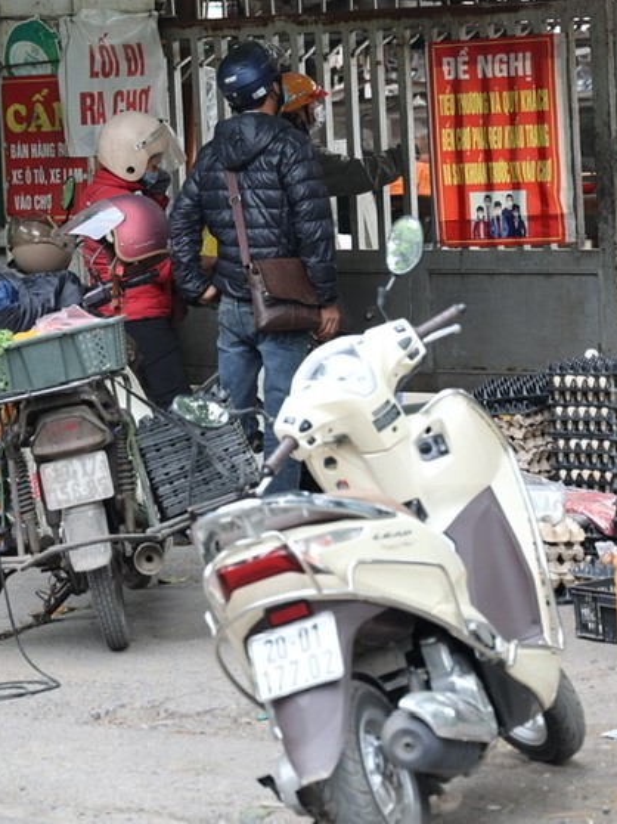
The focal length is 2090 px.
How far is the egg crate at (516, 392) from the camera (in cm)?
859.4
